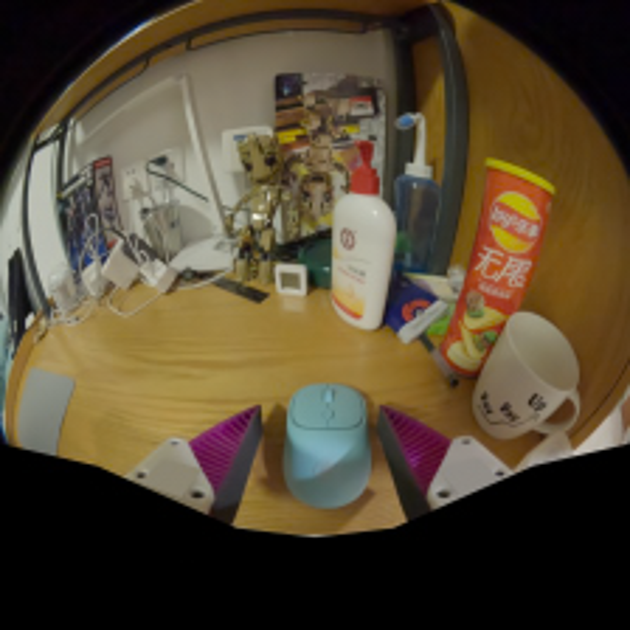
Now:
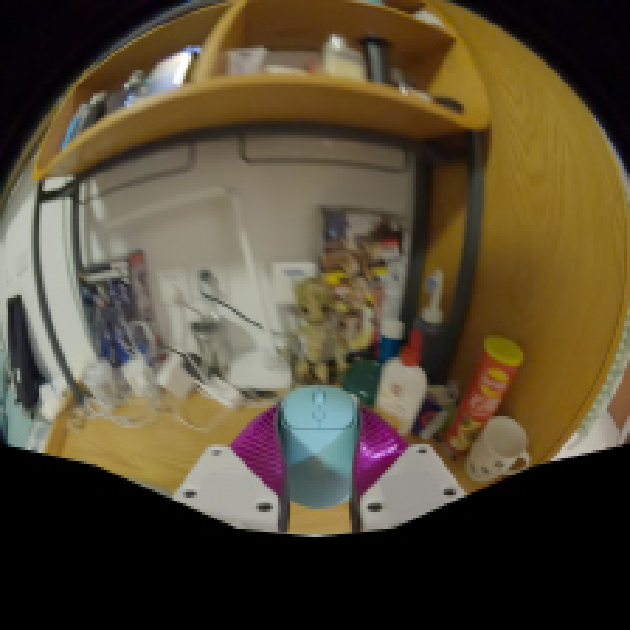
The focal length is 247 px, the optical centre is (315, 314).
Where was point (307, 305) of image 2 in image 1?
[250, 158]
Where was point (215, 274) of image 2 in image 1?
[170, 159]
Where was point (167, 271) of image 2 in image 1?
[128, 167]
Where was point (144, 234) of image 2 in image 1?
[113, 142]
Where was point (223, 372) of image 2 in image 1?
[168, 257]
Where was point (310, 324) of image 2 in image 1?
[257, 185]
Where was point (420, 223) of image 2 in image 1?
[402, 91]
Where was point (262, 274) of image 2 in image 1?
[218, 149]
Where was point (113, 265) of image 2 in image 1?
[82, 173]
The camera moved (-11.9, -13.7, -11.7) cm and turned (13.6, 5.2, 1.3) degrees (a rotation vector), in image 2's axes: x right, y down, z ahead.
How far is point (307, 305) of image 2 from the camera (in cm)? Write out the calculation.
In image 1: (250, 158)
Lens distortion: too large to triangulate
Estimated depth ≈ 46.3 cm
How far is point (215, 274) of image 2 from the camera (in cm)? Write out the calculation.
In image 1: (170, 159)
Lens distortion: too large to triangulate
Estimated depth ≈ 52.2 cm
